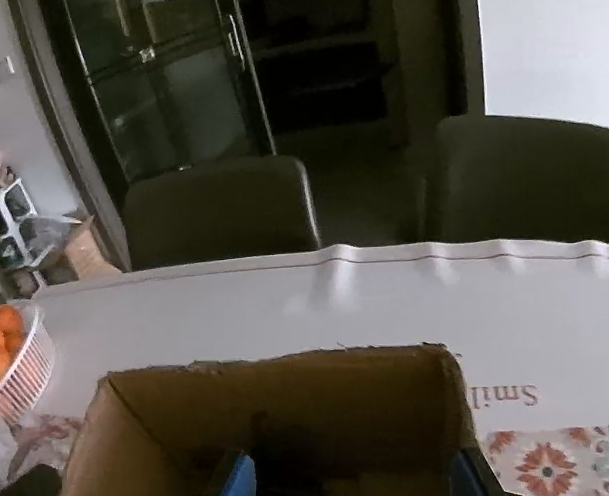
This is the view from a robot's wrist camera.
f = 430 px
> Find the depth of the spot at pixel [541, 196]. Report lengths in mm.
~650 millimetres
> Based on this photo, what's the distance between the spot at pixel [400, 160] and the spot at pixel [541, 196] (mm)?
~1004 millimetres
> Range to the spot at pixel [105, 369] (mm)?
~510 millimetres
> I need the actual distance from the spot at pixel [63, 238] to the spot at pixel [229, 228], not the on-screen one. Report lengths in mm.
~1299 millimetres
